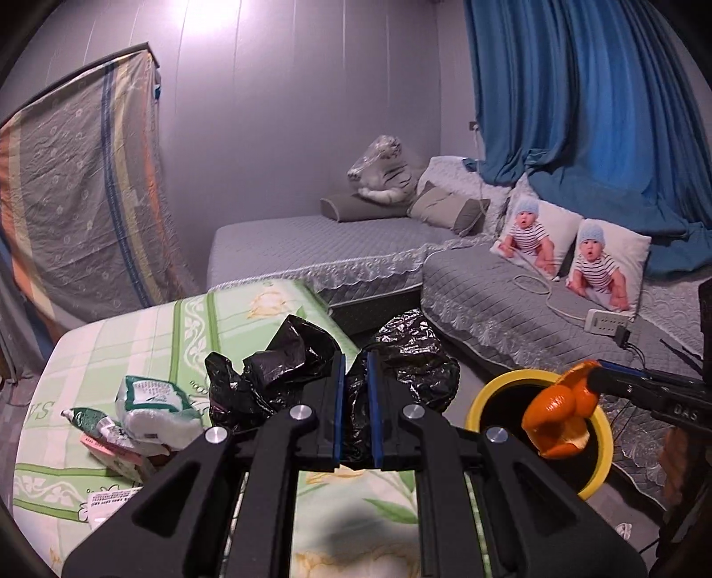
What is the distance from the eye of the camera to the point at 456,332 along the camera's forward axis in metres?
1.094

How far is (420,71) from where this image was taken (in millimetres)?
1785

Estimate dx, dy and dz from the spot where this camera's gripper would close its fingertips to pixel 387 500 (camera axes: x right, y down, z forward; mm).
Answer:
(32, 180, 85)

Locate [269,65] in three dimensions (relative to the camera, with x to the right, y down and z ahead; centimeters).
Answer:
(-58.1, -150.7, 130.5)

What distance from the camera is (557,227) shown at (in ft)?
3.326

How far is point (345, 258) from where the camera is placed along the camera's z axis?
3.739ft

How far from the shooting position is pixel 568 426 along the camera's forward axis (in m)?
0.135

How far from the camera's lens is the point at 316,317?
1.735 feet

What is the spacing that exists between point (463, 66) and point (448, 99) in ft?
1.230

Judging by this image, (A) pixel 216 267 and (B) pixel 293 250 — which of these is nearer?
(A) pixel 216 267

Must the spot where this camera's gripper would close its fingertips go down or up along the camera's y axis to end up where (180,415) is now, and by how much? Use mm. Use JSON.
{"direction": "down", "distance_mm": 94}

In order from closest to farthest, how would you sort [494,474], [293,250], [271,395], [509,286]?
1. [494,474]
2. [271,395]
3. [509,286]
4. [293,250]

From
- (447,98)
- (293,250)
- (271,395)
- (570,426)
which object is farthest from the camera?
(447,98)

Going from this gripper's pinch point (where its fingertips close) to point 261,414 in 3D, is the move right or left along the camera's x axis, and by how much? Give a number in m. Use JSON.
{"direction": "left", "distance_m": 0.042}

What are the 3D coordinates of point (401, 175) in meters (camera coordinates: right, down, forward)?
(0.336, -0.836, 1.877)

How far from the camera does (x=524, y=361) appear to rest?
0.791 metres

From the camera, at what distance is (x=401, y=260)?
3.968ft

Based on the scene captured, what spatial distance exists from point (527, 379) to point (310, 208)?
1809 millimetres

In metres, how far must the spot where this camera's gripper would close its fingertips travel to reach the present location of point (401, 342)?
0.026

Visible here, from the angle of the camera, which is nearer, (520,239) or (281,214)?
(520,239)

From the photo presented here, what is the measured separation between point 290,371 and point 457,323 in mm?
1058

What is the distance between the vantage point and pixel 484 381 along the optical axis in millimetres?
1056

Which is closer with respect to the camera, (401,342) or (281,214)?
(401,342)

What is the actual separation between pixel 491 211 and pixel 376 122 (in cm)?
112.5

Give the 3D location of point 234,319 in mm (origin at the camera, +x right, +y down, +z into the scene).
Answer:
(-243, 60, 506)

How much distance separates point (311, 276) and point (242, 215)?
1.001 m

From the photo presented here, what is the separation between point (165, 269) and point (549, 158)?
2155 mm
